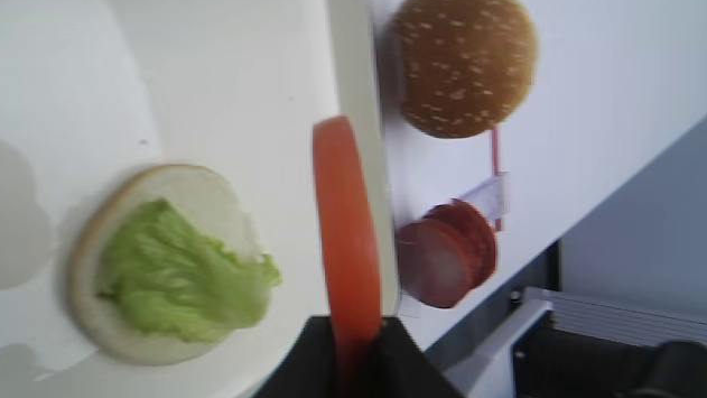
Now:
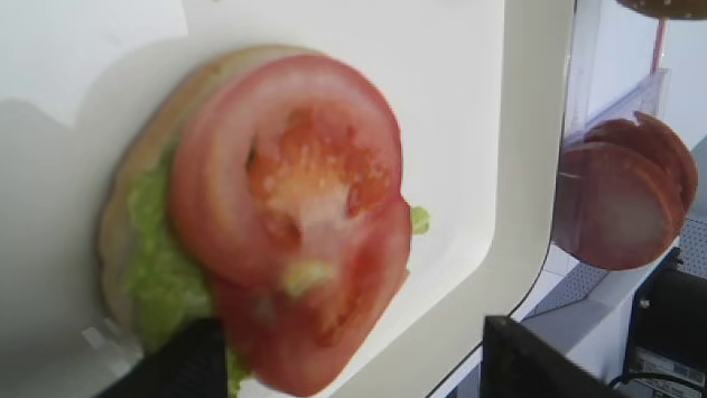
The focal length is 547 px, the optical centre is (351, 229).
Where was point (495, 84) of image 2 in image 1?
hidden
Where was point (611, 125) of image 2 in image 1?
[437, 208]
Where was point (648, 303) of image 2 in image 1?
[522, 354]
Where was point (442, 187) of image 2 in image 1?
[310, 250]
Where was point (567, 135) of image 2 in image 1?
[397, 213]
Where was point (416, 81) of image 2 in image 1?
[279, 180]
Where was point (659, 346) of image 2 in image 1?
[539, 391]
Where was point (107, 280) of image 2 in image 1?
[74, 286]
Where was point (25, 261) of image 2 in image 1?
[30, 274]
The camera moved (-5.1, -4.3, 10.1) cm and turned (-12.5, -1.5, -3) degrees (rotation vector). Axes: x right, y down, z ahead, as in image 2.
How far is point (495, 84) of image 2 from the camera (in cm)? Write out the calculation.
Match in image 1: hidden, so can't triangulate
Estimated depth ≈ 22.5 cm
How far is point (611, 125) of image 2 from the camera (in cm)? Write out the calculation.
Match in image 1: (437, 208)
Lens distortion: small
Corrected for the turn = (437, 208) rotated by (12.5, 1.5, 3) degrees = (459, 90)
Shift in x = 459 - 611 = -152 px
Pixels from centre = 459 - 351 = 108 px
Depth = (focal length × move right - pixels from centre × move ahead) / shift = (547 × (-5.1) - 108 × 10.1) / (-152) = (-2789.7 - 1090.8) / (-152) = -3880.5 / (-152) = 25.5 cm
